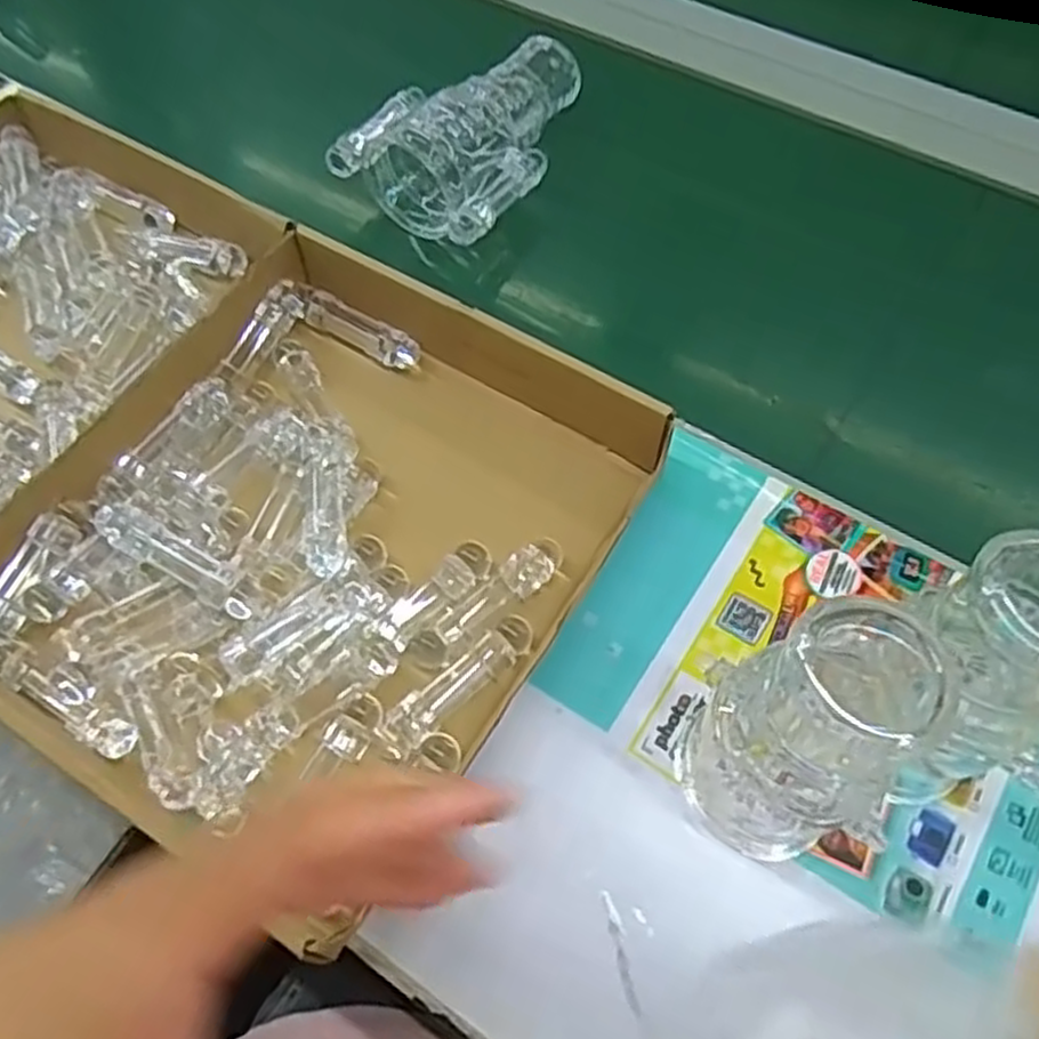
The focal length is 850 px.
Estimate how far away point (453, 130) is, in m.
0.58
